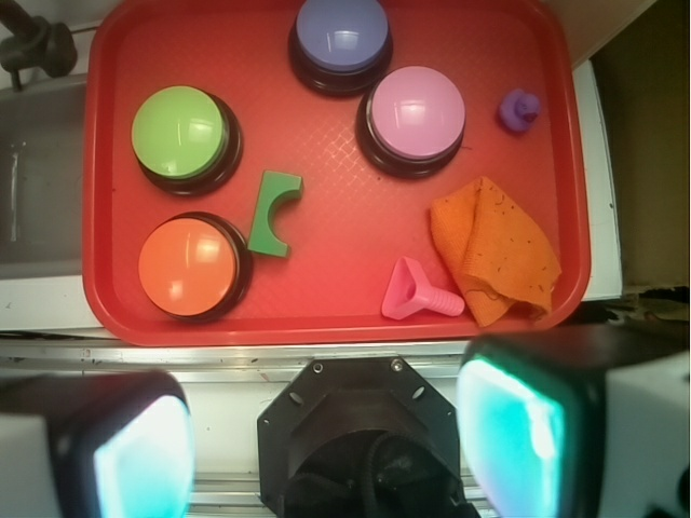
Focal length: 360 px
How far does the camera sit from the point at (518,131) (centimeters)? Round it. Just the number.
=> 30
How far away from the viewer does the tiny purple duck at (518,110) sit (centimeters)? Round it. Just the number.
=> 29
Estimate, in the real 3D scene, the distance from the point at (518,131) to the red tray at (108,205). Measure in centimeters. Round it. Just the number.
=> 36
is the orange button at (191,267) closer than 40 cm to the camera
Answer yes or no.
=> Yes
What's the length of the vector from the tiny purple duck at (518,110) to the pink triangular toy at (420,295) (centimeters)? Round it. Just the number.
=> 18
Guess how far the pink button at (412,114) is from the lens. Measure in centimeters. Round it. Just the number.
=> 27
